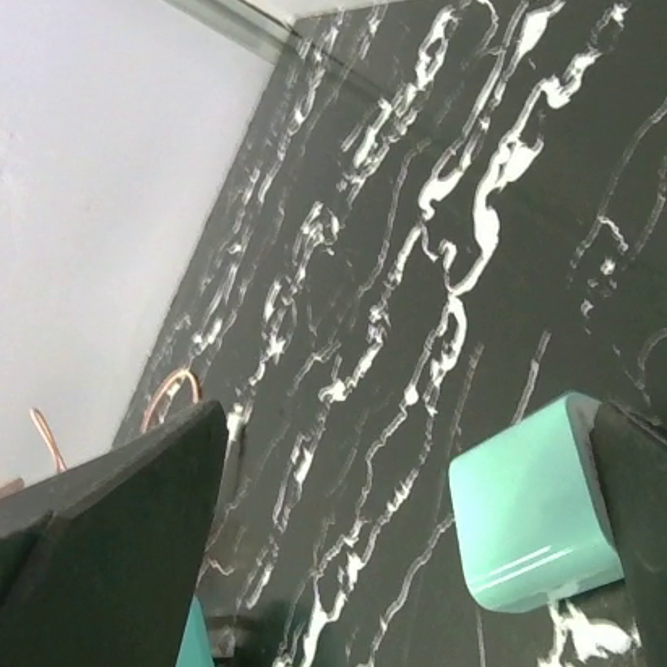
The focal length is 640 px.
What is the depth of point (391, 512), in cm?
23.6
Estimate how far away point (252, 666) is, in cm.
28.0
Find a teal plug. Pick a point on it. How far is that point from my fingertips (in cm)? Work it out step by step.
Where the fingertips would meet: at (409, 414), depth ≈ 14.9 cm
Teal plug: at (533, 503), depth ≈ 15.0 cm
Forward = object depth - fingertip depth = 15.0 - 14.9 = 0.1 cm
Right of the fingertips ≈ 2.9 cm
Down from the fingertips ≈ 2.1 cm
Distance = √(forward² + right² + down²) = √(0.1² + 2.9² + 2.1²) = 3.6 cm
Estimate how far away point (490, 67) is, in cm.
27.3
